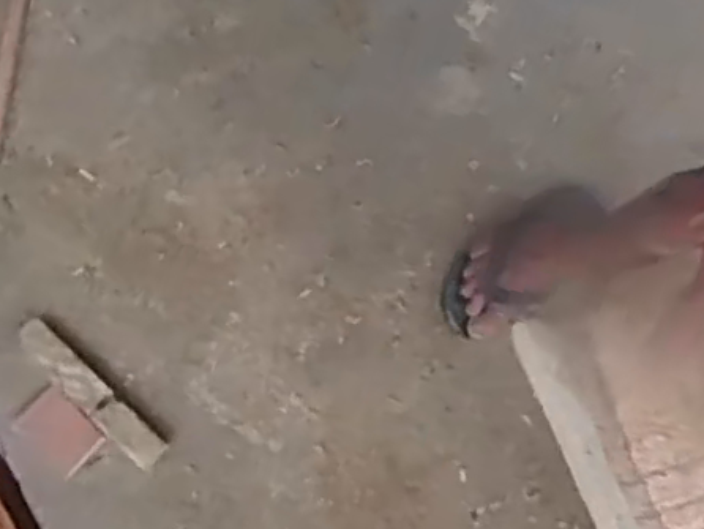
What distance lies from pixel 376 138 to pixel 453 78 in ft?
0.449

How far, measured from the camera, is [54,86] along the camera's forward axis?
4.379 ft

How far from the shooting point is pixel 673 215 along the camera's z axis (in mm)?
493

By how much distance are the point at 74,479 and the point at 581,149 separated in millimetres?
772

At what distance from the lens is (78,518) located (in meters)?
1.146

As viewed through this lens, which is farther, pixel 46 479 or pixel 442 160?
pixel 442 160

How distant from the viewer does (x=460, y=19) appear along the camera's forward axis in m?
1.358

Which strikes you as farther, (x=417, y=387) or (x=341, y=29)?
(x=341, y=29)

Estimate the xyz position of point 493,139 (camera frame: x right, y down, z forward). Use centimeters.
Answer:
(18.8, -16.6, 129.7)

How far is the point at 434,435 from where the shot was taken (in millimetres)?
1193

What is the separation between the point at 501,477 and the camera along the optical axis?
1173 millimetres

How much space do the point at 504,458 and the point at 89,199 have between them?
0.638 meters

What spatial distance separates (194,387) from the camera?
120.7 cm

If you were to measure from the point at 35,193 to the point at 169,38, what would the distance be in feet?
0.935

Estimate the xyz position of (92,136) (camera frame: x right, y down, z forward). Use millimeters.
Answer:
(-353, -173, 1311)

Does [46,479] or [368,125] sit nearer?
[46,479]

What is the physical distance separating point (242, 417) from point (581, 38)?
68.1 centimetres

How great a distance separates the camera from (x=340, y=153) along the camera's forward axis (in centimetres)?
129.8

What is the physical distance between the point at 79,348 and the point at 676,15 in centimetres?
91.2

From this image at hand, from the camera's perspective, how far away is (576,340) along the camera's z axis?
0.507 meters

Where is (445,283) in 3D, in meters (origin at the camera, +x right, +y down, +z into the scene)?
(0.119, 0.025, 1.226)
